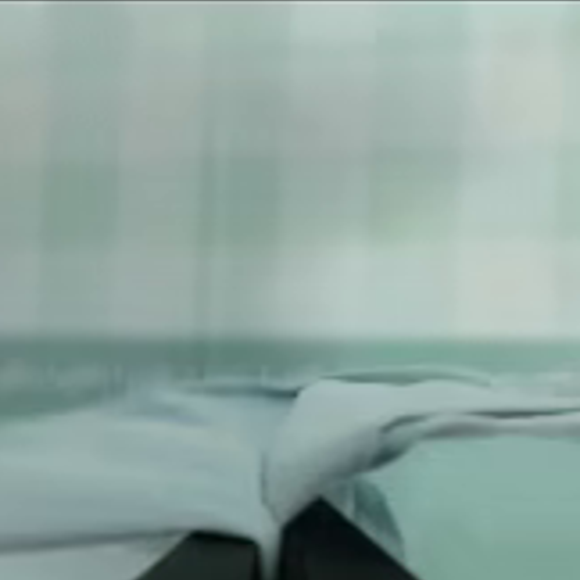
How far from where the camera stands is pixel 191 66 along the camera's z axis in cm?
39.8

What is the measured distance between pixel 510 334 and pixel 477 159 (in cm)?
7.8

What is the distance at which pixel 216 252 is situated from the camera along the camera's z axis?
381 millimetres

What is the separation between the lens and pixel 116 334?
385 millimetres

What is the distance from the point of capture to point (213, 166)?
387mm

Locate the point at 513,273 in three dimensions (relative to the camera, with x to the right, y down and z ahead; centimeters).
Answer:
(9.5, -0.7, 35.4)

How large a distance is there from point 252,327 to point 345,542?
225 mm

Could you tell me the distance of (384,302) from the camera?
36.3cm

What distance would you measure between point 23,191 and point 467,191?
0.210 metres

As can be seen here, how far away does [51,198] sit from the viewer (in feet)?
1.306

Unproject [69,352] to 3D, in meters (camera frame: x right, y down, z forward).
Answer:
(-0.105, 0.030, 0.388)

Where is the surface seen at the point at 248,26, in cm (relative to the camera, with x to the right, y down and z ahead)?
(-1.9, -12.3, 39.4)

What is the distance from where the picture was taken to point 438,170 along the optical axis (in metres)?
0.367

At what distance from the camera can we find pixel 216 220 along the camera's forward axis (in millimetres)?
383

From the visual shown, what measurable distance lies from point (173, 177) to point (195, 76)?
0.049 meters

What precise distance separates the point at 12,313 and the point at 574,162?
265 millimetres

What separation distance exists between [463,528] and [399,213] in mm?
138

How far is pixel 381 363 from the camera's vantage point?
14.18 inches
